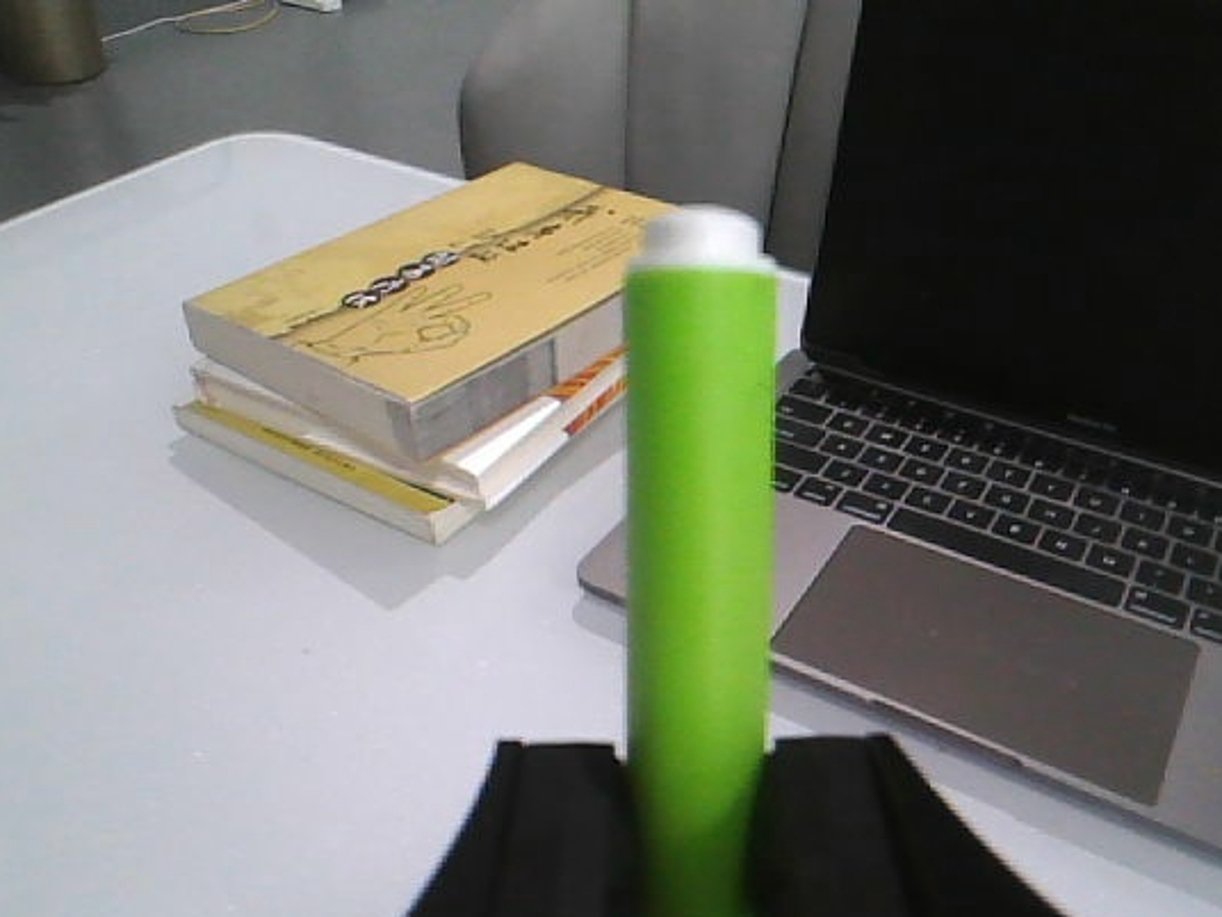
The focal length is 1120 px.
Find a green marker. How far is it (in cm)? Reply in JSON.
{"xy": [701, 279], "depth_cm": 9.4}
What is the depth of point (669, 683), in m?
0.10
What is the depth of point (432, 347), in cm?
45.0
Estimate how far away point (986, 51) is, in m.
0.48
